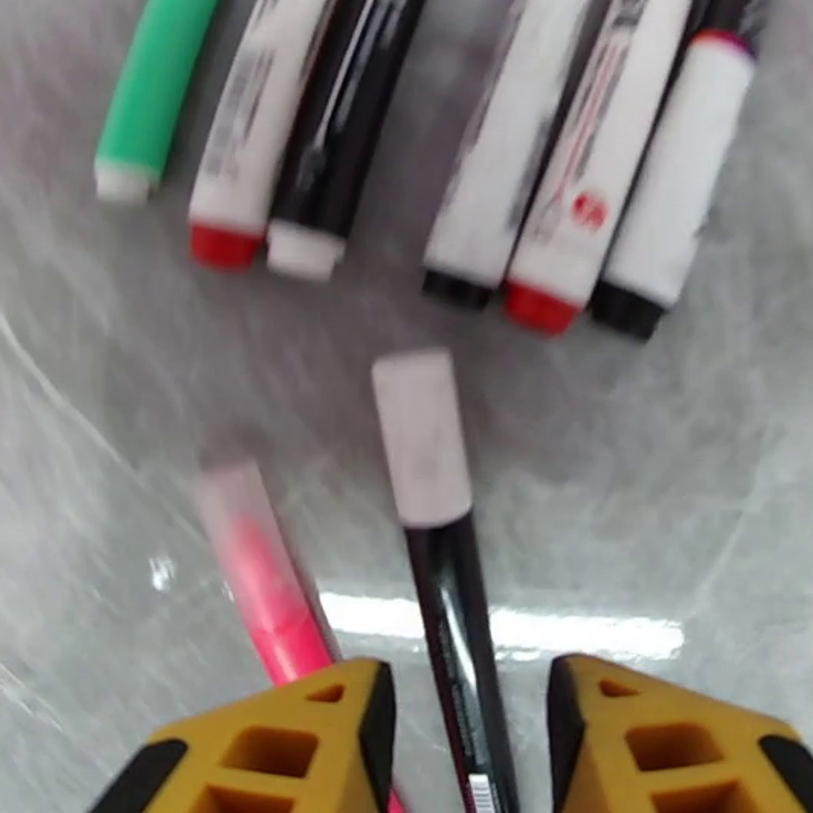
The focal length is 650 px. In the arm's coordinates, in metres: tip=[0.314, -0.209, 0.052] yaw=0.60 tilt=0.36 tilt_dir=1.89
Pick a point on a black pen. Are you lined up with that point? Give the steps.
Black pen: at (453, 603)
Going straight down, the gripper lands at: (471, 587)
Gap right in the image ≈ -0.004 m
Gap up in the image ≈ -0.004 m
Image right, in the arm's axes = (cos(yaw), sin(yaw)) = (cos(0.60), sin(0.60)) = (0.825, 0.565)
Image up, in the arm's axes = (-sin(yaw), cos(yaw)) = (-0.565, 0.825)
Move = gap right · image right + gap up · image up = -0.004 · (0.825, 0.565) + (-0.004) · (-0.565, 0.825) = (-0.001, -0.006) m
Target = tip + move = (0.314, -0.209) + (-0.001, -0.006) = (0.313, -0.215) m
Length of the move = √((-0.001)² + (-0.006)²) = 0.006 m
Lined up (within 0.02 m)? 0.006 < 0.02, so yes
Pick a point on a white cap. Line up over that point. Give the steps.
White cap: at (418, 435)
Going straight down, the gripper lands at: (471, 587)
Gap right in the image ≈ -0.009 m
Gap up in the image ≈ 0.031 m
Image right, in the arm's axes = (cos(yaw), sin(yaw)) = (cos(0.60), sin(0.60)) = (0.825, 0.565)
Image up, in the arm's axes = (-sin(yaw), cos(yaw)) = (-0.565, 0.825)
Move = gap right · image right + gap up · image up = -0.009 · (0.825, 0.565) + 0.031 · (-0.565, 0.825) = (-0.025, 0.020) m
Target = tip + move = (0.314, -0.209) + (-0.025, 0.020) = (0.289, -0.189) m
Length of the move = √((-0.025)² + 0.020²) = 0.032 m
Already lined up (within 0.02 m)? 0.032 ≥ 0.02, so no
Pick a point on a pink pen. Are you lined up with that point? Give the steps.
Pink pen: at (270, 572)
Going straight down, the gripper lands at: (471, 587)
Gap right in the image ≈ -0.041 m
Gap up in the image ≈ 0.002 m
Image right, in the arm's axes = (cos(yaw), sin(yaw)) = (cos(0.60), sin(0.60)) = (0.825, 0.565)
Image up, in the arm's axes = (-sin(yaw), cos(yaw)) = (-0.565, 0.825)
Move = gap right · image right + gap up · image up = -0.041 · (0.825, 0.565) + 0.002 · (-0.565, 0.825) = (-0.035, -0.022) m
Target = tip + move = (0.314, -0.209) + (-0.035, -0.022) = (0.279, -0.231) m
Length of the move = √((-0.035)² + (-0.022)²) = 0.041 m
Lined up (within 0.02 m)? 0.041 ≥ 0.02, so no
